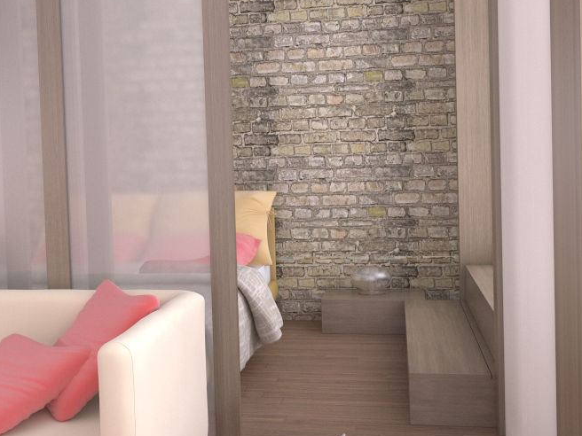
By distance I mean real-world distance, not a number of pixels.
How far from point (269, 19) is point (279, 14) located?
9 centimetres

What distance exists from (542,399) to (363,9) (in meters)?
3.58

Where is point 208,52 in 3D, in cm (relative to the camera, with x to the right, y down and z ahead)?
(-32, -65, 305)

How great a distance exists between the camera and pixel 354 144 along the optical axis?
5.83 meters

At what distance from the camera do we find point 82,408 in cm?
258

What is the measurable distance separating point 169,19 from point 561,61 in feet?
4.79

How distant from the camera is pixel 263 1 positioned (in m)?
5.83

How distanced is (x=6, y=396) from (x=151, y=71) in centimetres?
139

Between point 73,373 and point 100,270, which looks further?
point 100,270

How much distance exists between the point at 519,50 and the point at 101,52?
5.28ft

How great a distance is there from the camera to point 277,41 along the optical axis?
19.2 ft

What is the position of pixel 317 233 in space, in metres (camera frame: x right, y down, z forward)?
(0.19, 0.11, 5.93)

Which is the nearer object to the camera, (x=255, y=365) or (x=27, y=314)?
(x=27, y=314)

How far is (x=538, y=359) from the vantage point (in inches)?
115

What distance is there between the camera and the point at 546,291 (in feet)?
9.42

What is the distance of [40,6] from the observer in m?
3.13

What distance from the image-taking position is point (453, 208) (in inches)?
228

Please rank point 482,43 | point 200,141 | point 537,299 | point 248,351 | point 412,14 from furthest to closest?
point 412,14 > point 482,43 > point 248,351 > point 200,141 > point 537,299

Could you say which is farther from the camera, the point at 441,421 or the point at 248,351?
the point at 248,351

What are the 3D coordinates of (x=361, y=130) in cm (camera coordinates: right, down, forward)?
(52, -64, 582)

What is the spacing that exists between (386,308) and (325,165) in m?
1.16

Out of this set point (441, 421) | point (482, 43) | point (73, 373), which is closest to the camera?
point (73, 373)

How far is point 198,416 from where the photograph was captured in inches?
111
